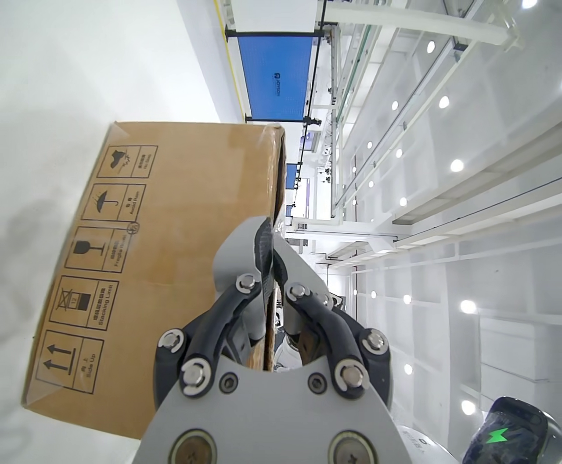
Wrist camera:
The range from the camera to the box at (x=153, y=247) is 147 millimeters.
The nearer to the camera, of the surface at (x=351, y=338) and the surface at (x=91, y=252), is the surface at (x=351, y=338).
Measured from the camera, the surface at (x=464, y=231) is 4219 millimeters away.
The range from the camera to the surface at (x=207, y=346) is 68 millimeters.
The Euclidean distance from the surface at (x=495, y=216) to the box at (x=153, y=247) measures 5141 millimeters.
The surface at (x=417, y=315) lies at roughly 5222 millimeters from the camera.
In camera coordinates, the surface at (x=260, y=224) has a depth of 115 millimeters.
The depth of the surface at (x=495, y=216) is 3401 millimeters.
